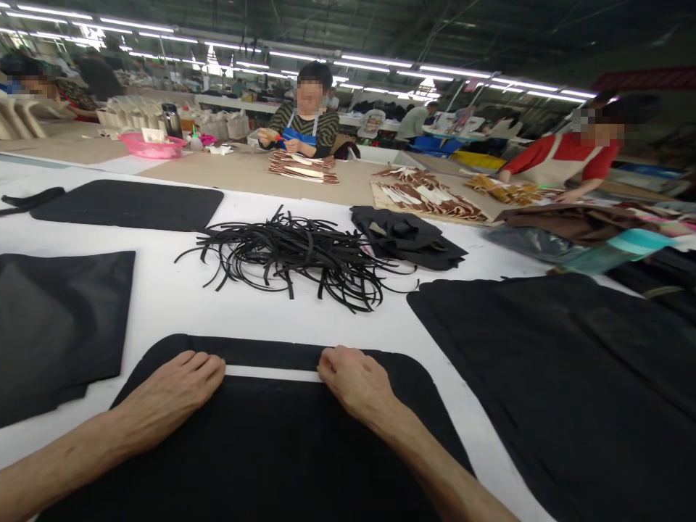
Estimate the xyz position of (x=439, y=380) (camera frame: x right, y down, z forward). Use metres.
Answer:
(0.132, 0.246, 0.418)

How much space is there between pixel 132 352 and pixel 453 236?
97.6 cm

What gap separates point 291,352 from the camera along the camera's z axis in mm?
346

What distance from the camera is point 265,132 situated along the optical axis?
103.6cm

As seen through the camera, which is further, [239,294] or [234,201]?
[234,201]

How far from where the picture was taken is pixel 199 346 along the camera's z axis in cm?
30.1

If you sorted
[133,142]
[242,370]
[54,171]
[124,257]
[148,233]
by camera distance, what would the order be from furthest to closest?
1. [133,142]
2. [54,171]
3. [148,233]
4. [124,257]
5. [242,370]

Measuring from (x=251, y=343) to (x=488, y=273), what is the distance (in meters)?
0.688

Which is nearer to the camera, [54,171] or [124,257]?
[124,257]

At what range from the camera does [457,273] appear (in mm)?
713

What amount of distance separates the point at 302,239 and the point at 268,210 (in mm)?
281

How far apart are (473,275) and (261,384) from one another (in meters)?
0.639

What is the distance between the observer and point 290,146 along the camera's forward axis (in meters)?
1.067

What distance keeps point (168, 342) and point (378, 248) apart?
21.64 inches

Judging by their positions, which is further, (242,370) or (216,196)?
(216,196)

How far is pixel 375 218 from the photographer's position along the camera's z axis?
2.613 ft

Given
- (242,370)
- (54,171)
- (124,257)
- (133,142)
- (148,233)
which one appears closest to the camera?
(242,370)

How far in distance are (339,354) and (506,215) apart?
945 mm

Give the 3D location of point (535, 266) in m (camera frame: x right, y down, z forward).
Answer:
(0.548, 0.018, 0.878)

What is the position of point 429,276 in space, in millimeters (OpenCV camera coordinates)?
(192, 48, 652)

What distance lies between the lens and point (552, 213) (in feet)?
2.878

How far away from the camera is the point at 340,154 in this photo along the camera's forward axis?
1857 millimetres

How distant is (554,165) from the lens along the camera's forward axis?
1.798 metres
